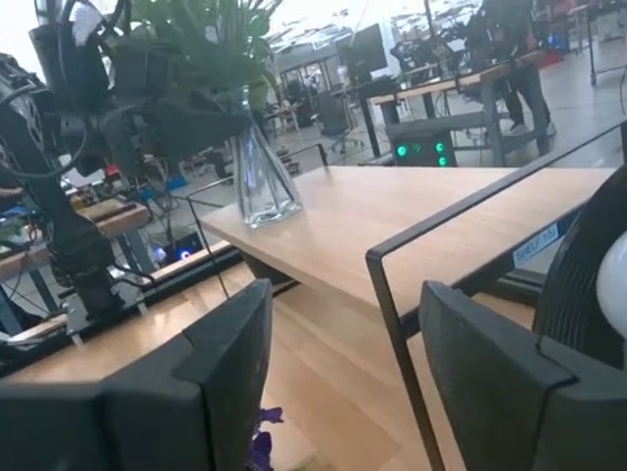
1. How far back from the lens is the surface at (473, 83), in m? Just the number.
3.450
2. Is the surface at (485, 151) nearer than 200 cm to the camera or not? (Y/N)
N
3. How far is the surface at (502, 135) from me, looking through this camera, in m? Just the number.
3.504
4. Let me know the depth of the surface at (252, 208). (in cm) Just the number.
41.5
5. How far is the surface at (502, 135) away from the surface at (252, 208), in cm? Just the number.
358.6
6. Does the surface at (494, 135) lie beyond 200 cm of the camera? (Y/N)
Y
